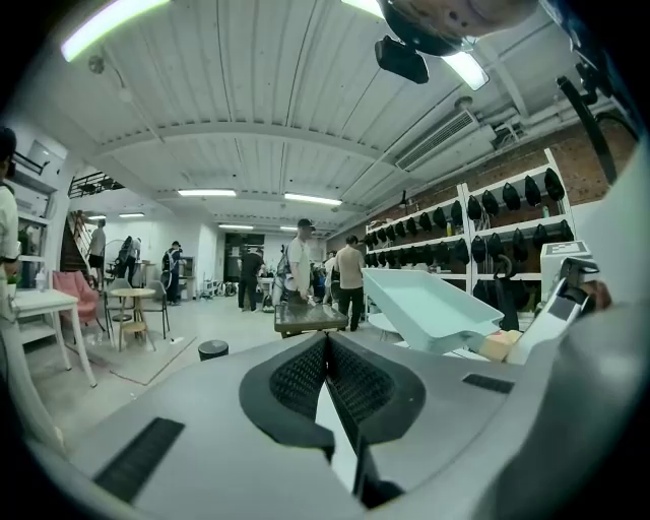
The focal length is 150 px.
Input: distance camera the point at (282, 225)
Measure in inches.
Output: 208.4 in
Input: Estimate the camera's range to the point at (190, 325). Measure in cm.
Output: 219.9 cm
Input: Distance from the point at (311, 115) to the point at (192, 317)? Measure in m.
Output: 4.266 m
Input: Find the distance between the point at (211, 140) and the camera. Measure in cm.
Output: 176.4 cm
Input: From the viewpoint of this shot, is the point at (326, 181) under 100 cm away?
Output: no
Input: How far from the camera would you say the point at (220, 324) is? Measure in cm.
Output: 255.0 cm
